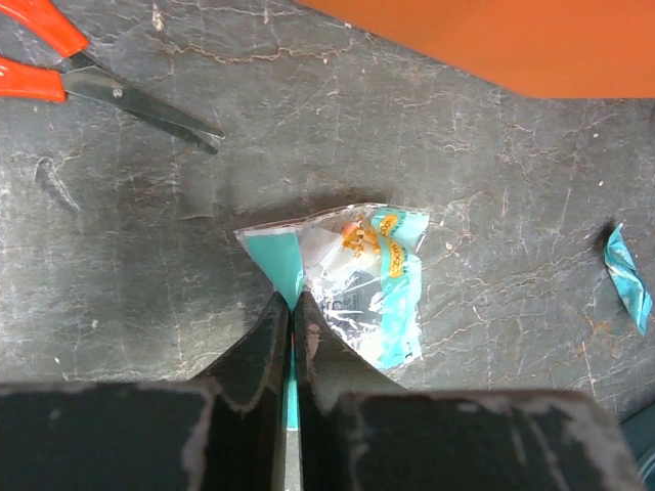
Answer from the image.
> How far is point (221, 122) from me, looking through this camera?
13.5 cm.
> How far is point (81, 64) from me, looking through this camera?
11.3 cm.
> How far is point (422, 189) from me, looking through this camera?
17.8 cm.
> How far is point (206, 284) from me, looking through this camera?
14.7 cm.
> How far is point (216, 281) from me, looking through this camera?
14.9 cm.
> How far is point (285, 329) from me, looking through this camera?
10.8 cm.
